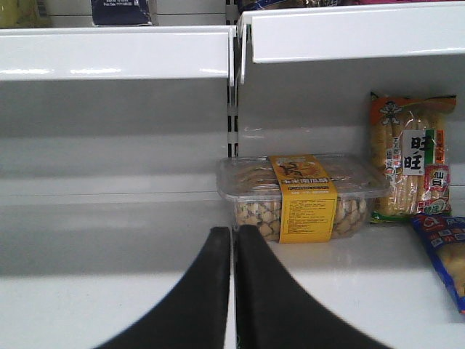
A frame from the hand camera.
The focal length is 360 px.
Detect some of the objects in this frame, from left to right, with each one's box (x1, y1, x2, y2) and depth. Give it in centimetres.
1. clear plastic food container: [217, 154, 389, 241], 51.3 cm
2. rice cracker bag: [370, 95, 456, 222], 55.8 cm
3. blue snack bag: [411, 214, 465, 314], 47.7 cm

